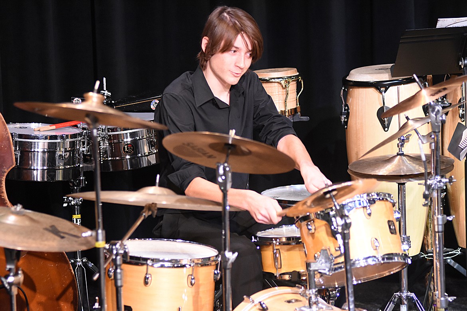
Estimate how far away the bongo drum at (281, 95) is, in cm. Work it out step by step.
Edges: (273, 68), (299, 112)
Actual span ≈ 28.3 cm
Span in the image = √((299 − 273)² + (112 − 68)²) = 51 px
Focal length ≈ 1180 px
Depth = focal length × actual span ÷ span in the image = 1180 × 28.3 ÷ 51 = 654.8 cm
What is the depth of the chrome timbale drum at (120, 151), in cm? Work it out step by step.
Edges: (86, 148), (157, 152)
Actual span ≈ 36.6 cm
Span in the image = √((157 − 86)² + (152 − 148)²) = 71 px
Depth = focal length × actual span ÷ span in the image = 1180 × 36.6 ÷ 71 = 608.3 cm
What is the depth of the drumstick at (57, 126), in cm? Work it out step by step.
Edges: (33, 130), (81, 121)
Actual span ≈ 24.3 cm
Span in the image = √((81 − 33)² + (130 − 121)²) = 49 px
Depth = focal length × actual span ÷ span in the image = 1180 × 24.3 ÷ 49 = 585.2 cm
